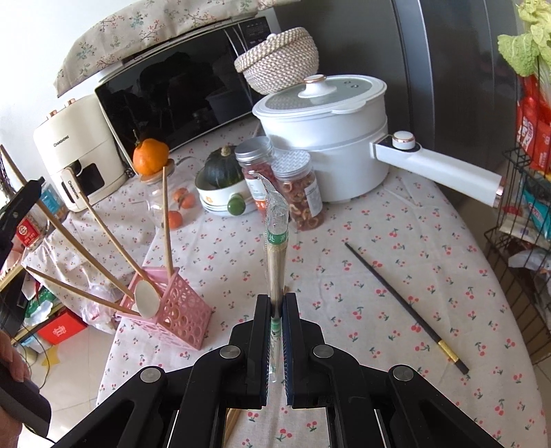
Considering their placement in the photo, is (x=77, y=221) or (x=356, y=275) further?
(x=77, y=221)

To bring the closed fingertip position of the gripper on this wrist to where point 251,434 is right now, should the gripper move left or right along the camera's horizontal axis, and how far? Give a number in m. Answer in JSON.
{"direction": "left", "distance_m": 0.029}

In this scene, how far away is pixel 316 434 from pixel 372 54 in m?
0.730

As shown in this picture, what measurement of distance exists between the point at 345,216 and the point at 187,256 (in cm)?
29.2

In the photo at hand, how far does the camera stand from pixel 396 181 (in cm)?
43.8

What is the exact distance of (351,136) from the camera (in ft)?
1.127

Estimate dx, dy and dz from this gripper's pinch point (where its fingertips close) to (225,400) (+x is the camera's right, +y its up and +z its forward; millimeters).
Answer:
(-16, -12, -69)

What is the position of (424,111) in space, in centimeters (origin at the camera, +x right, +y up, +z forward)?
(33.7, 27.5, 46.3)

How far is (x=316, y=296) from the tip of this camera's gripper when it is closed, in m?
0.208

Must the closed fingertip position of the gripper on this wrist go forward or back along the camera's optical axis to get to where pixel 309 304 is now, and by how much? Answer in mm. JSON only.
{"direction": "forward", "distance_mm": 191}

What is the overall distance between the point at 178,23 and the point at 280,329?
2.039ft

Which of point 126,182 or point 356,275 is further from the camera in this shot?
point 126,182

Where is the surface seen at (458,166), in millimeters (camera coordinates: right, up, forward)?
(238, 85, 263)

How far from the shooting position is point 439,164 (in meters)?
0.282

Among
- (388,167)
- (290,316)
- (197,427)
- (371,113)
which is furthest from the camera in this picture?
(388,167)

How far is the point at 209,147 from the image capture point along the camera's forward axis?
646mm

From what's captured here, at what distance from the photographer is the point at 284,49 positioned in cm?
37.5

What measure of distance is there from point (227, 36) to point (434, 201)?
22.59 inches

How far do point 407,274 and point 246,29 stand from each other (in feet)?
2.030

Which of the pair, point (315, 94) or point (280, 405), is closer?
point (280, 405)

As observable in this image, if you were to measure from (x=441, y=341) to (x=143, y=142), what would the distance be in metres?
0.583

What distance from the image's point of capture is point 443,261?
295 millimetres

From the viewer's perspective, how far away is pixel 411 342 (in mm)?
237

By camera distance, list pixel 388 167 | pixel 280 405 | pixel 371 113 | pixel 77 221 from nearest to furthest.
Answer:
1. pixel 280 405
2. pixel 371 113
3. pixel 388 167
4. pixel 77 221

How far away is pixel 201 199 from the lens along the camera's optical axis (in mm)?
504

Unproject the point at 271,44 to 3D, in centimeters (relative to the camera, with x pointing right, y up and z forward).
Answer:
(-1.0, 33.5, 36.5)

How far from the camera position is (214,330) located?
0.328m
